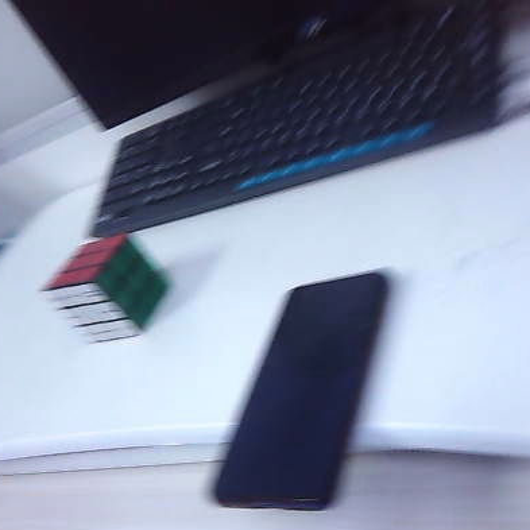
So how far away from us is the phone seen at (304, 389) in this picture? Tell me briefly.
Close to 0.320 m.

Could you tell me the width of the cube seen at (109, 286)? Tell me briefly.
Maybe 0.074 m.

